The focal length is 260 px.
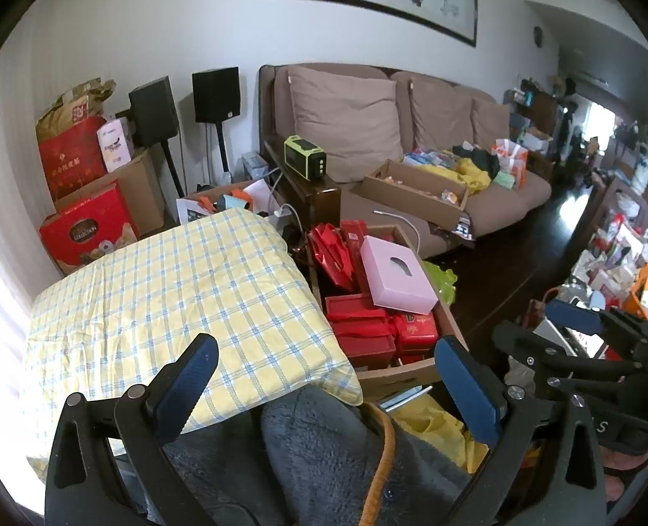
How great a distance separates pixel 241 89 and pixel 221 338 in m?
1.123

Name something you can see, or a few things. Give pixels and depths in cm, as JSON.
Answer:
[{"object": "yellow checked pillow", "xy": [181, 293], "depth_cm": 35.2}, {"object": "brown sofa", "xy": [412, 129], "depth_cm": 119.1}]

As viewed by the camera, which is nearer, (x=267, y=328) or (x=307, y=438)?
(x=307, y=438)

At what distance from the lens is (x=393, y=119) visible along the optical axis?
1057 mm

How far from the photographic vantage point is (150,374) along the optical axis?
251mm

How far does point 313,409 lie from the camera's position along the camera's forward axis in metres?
0.287

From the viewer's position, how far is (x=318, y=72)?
0.858 m

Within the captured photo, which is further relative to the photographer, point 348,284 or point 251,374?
point 348,284

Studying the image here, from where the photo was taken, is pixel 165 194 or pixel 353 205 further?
pixel 165 194

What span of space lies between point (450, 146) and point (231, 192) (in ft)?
3.801

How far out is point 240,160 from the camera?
3.833 ft

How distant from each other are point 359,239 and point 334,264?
0.137 meters

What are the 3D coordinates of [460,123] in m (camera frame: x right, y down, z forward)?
(0.806, -0.826, 1.230)

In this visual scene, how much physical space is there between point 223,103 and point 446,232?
96.6 centimetres

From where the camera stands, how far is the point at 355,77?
936mm

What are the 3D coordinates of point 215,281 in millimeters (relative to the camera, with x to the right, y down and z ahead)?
(-166, 28, 374)

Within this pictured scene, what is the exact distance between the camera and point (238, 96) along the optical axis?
0.846 metres

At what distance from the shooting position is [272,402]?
0.994ft
